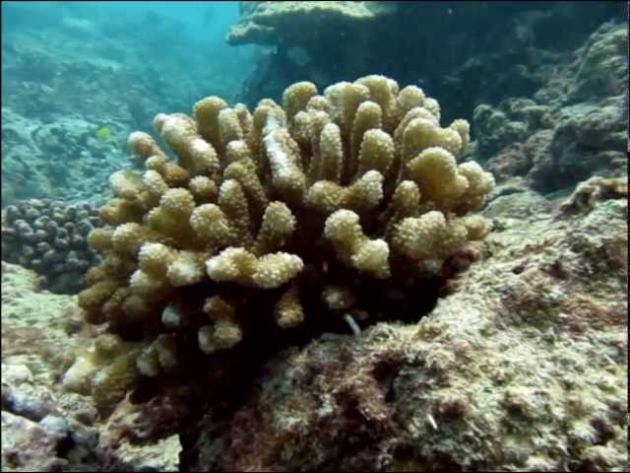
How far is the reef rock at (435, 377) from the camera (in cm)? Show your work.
Opposite edges: (197, 441), (626, 438)
Actual size ≈ 25.4 cm
Apparent size = √((626 − 197)² + (441 − 438)²) = 429 px
Focal length ≈ 530 px
Distance from the camera = focal length × actual size / apparent size = 530 × 25.4 / 429 = 31.4 cm
